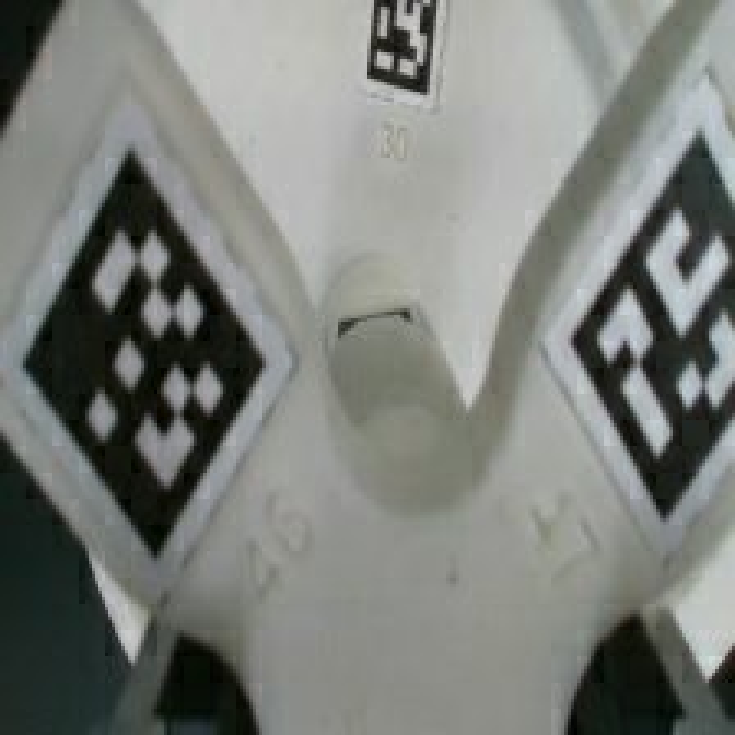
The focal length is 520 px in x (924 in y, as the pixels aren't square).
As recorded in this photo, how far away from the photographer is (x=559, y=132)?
0.568ft

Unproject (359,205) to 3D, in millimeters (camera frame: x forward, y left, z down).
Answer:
(175, 5, -30)

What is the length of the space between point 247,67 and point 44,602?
0.445 ft

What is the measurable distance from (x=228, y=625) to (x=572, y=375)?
4.8 cm

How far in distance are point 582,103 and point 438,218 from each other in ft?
0.169

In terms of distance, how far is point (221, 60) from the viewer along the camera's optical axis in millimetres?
166

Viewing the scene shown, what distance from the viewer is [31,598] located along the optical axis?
0.194m

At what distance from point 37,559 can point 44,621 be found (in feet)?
0.048

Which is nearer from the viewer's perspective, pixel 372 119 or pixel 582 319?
pixel 582 319

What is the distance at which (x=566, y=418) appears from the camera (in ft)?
0.208

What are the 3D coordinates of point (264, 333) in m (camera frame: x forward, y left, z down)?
(0.060, 0.013, -0.002)

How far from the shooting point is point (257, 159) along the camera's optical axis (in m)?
0.171

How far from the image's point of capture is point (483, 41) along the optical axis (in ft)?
0.551

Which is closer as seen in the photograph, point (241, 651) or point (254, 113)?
point (241, 651)

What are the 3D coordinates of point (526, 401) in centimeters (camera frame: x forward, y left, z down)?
(6.3, -1.9, 0.3)

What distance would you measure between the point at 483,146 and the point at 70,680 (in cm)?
19.0

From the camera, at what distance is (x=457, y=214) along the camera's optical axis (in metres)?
0.176

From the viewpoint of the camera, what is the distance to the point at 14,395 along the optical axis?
0.197 feet

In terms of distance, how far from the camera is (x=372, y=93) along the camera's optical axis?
0.169 m

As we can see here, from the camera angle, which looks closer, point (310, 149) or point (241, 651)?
point (241, 651)
